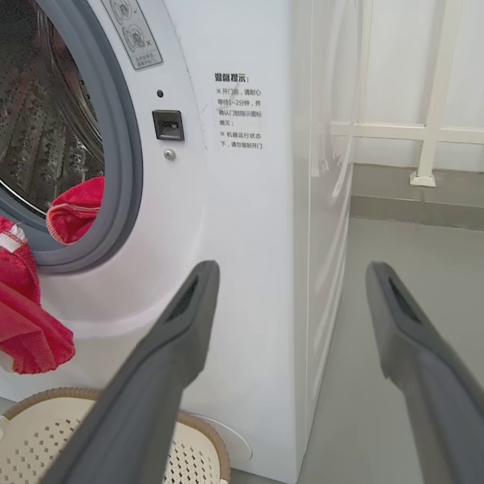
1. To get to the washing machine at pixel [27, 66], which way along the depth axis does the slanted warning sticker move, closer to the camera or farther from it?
farther
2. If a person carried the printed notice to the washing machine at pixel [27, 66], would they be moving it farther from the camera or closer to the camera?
farther
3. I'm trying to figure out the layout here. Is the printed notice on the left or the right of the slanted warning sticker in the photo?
right
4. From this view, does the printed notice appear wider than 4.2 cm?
no
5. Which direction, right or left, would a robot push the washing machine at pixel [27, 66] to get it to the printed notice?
right
